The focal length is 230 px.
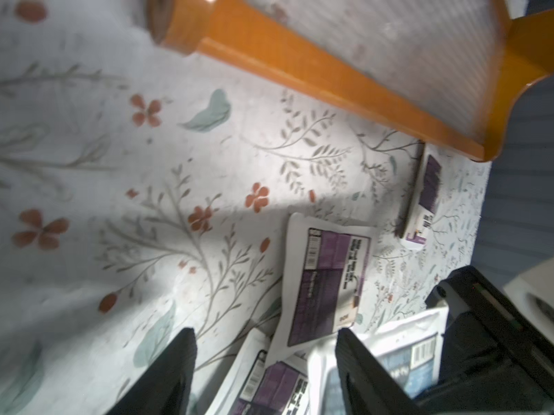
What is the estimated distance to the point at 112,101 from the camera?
84 millimetres

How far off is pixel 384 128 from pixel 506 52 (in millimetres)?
314

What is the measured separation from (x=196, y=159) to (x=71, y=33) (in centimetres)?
5.6

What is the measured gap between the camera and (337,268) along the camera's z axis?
0.193 metres

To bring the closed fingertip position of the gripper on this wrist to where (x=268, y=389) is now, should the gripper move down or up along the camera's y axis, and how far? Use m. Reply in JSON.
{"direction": "down", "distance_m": 0.069}

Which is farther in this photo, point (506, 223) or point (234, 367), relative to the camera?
point (506, 223)

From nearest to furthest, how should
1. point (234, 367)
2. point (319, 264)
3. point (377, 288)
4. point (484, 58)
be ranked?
point (234, 367) < point (319, 264) < point (377, 288) < point (484, 58)

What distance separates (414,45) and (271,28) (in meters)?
0.195

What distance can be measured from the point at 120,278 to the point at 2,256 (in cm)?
3.6

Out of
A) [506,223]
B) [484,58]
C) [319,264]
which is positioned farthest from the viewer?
[506,223]

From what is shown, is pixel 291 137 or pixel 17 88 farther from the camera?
pixel 291 137

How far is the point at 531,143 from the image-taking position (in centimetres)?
55.3

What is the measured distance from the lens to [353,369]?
7.8cm

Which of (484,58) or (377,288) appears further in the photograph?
(484,58)

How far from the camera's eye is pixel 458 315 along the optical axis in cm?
16.0

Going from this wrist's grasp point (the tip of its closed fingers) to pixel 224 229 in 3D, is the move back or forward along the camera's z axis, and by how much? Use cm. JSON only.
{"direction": "forward", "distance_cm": 2.9}

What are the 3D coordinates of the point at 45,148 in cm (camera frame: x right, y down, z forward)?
(-7.8, -1.8, 7.4)

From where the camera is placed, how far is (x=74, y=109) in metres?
0.077

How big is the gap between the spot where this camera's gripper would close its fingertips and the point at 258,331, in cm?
6.4

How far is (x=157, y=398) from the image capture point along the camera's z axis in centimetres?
6.2

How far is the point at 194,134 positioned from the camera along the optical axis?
4.15 inches

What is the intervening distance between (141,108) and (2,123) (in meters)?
0.040

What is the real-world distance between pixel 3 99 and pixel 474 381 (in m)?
0.241

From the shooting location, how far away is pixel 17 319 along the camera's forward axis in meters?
0.076

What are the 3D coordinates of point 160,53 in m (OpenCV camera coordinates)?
(-0.047, -0.058, 0.091)

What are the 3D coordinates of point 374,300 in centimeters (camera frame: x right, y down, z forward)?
(10.7, 9.7, 26.6)

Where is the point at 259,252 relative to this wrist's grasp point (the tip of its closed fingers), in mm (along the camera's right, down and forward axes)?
(-6, -24, 49)
